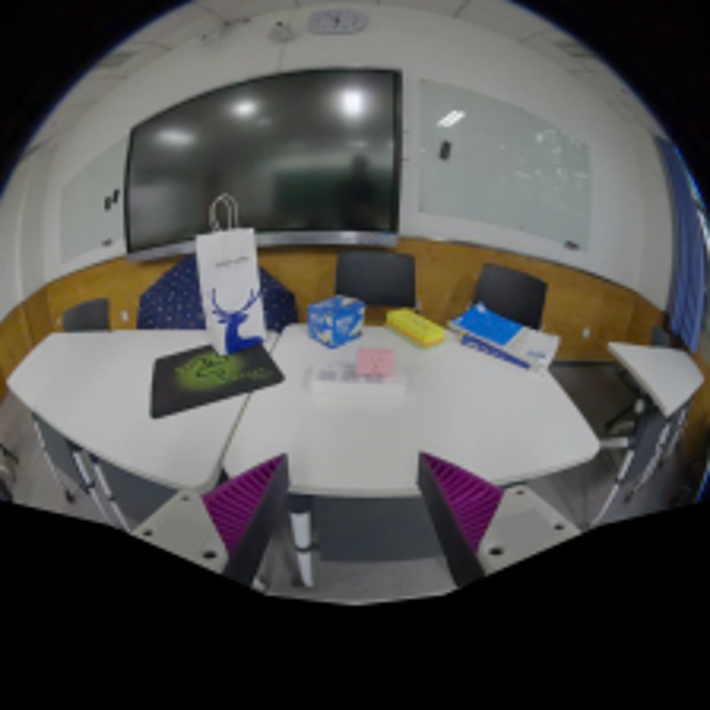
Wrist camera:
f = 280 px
**So is the tabletop @ (445, 407) further from the camera than 30 cm, would you say? Reply YES or NO.**
YES

**Tell me the distance between the camera and the spot at pixel (347, 556). I need it in cm. No need to be exact. Answer in a sentence.**
From where the picture was taken, the spot at pixel (347, 556) is about 60 cm away.

**How much farther from the viewer is the spot at pixel (299, 353) than the spot at pixel (369, 416), in cm? No need to be exact. Answer in a sentence.**
The additional distance from the camera to the spot at pixel (299, 353), beyond the spot at pixel (369, 416), is 18 cm.

